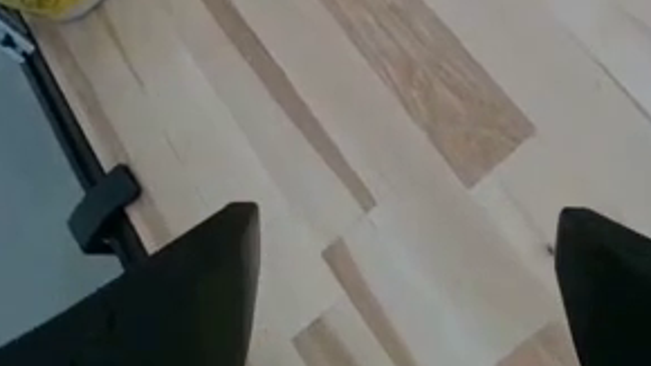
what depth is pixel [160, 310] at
The camera is 0.073 m from pixel [160, 310].
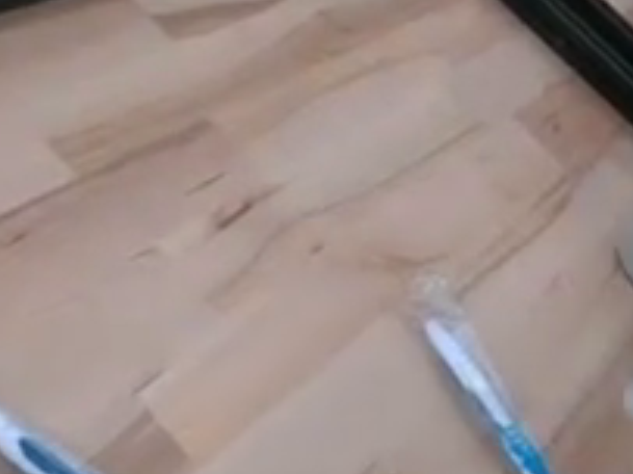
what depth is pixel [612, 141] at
The camera is 0.715 m from pixel [612, 141].
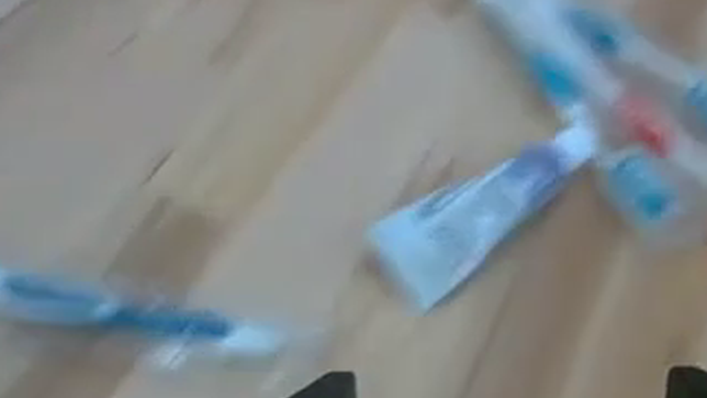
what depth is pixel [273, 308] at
The camera is 0.254 m from pixel [273, 308].
